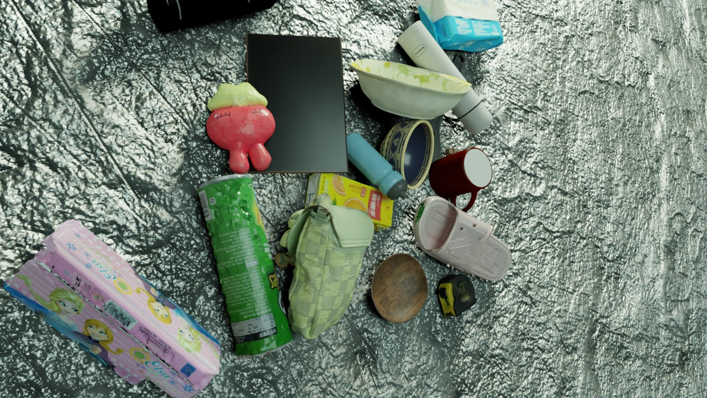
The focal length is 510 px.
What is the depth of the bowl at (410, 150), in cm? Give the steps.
Edges: (409, 119), (409, 188)
Real size across the view ≈ 11.3 cm
Size in the image = 188 - 119 = 69 px
Distance from the camera = focal length · real size / size in the image = 510 · 11.3 / 69 = 83.5 cm
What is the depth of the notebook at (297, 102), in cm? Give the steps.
Edges: (296, 35), (296, 172)
Real size across the view ≈ 19.8 cm
Size in the image = 172 - 35 = 137 px
Distance from the camera = focal length · real size / size in the image = 510 · 19.8 / 137 = 73.7 cm
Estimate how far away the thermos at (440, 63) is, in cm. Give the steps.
Edges: (406, 28), (485, 129)
Real size across the view ≈ 22.9 cm
Size in the image = √((485 - 406)² + (129 - 28)²) = 128 px
Distance from the camera = focal length · real size / size in the image = 510 · 22.9 / 128 = 91.2 cm
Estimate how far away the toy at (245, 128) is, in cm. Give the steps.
Edges: (241, 82), (240, 174)
Real size across the view ≈ 12.3 cm
Size in the image = √((241 - 240)² + (174 - 82)²) = 92 px
Distance from the camera = focal length · real size / size in the image = 510 · 12.3 / 92 = 68.2 cm
